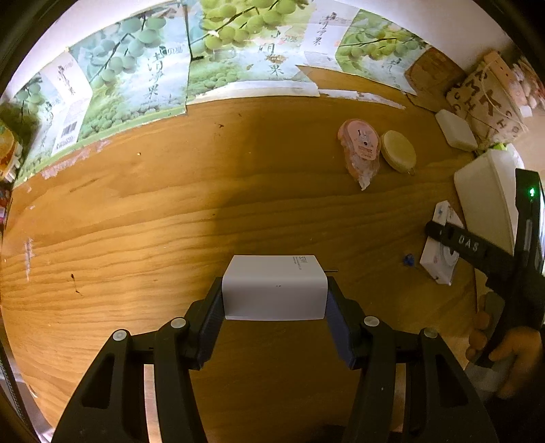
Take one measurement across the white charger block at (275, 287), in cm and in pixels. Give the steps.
Real size ≈ 5.0 cm
Endpoints: (222, 287), (327, 287)
Size in pixels = 327 - 222 = 105 px
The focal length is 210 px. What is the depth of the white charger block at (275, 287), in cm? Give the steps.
Depth = focal length × real size / size in pixels = 210 × 5.0 / 105 = 10.0 cm
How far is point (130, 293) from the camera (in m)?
0.143
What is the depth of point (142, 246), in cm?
15.2
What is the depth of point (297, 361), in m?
0.154
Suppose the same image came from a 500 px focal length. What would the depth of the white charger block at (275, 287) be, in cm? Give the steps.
Depth = focal length × real size / size in pixels = 500 × 5.0 / 105 = 23.8 cm
